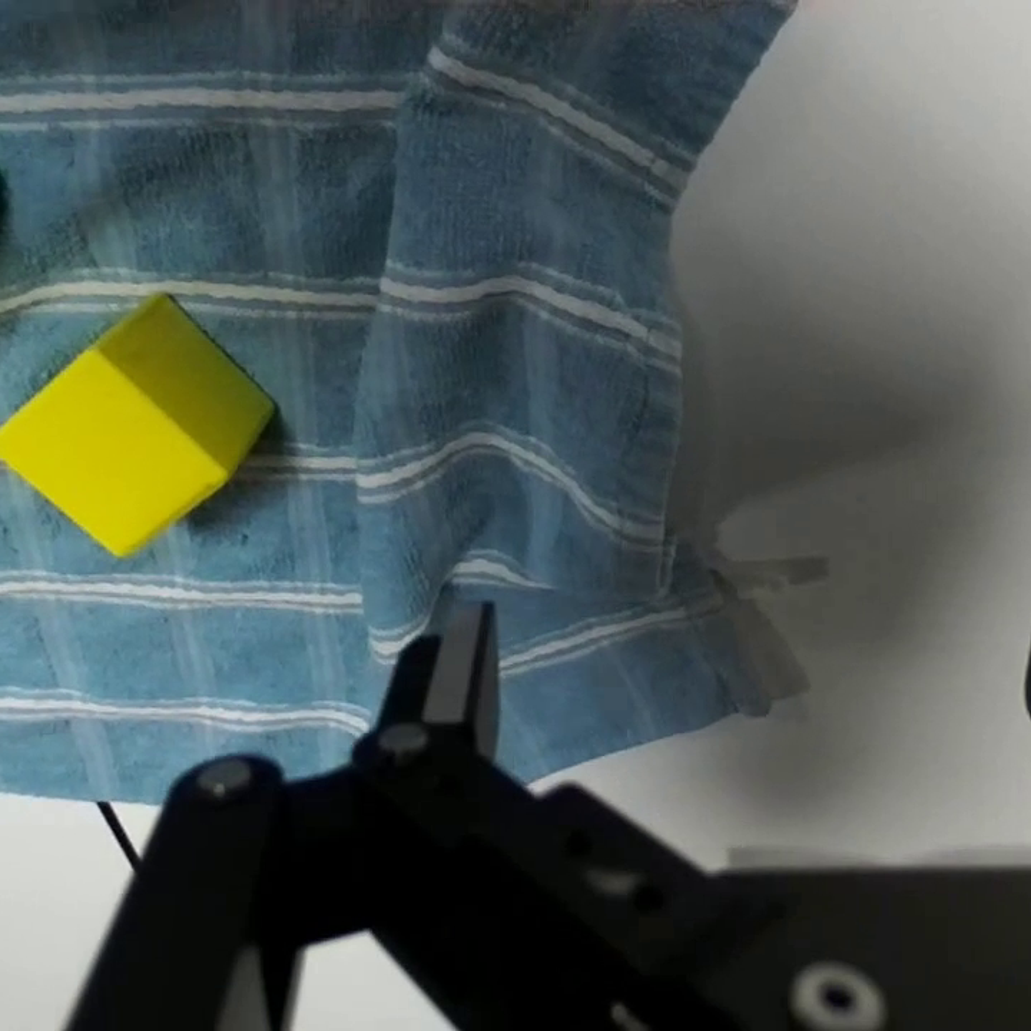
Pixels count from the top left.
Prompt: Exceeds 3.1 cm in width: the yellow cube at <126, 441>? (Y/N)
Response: Y

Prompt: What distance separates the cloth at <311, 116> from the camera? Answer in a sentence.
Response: The distance from the camera to the cloth at <311, 116> is 27.2 cm.

